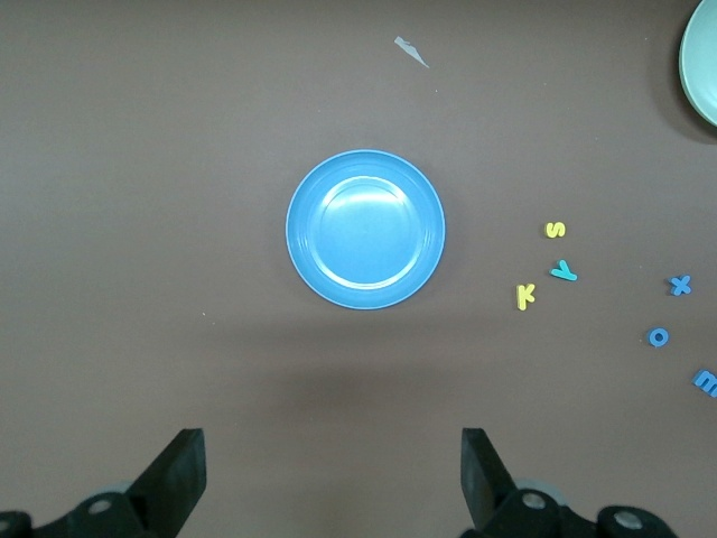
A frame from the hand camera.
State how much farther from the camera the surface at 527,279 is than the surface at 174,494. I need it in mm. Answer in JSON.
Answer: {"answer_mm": 446}
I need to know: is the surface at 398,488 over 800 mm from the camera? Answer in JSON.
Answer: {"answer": false}
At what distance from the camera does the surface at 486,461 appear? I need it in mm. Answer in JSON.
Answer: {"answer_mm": 125}
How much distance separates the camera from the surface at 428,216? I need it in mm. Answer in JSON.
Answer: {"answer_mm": 549}
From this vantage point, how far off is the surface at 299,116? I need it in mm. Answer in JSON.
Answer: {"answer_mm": 548}
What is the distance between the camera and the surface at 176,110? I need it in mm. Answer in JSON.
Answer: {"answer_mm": 547}
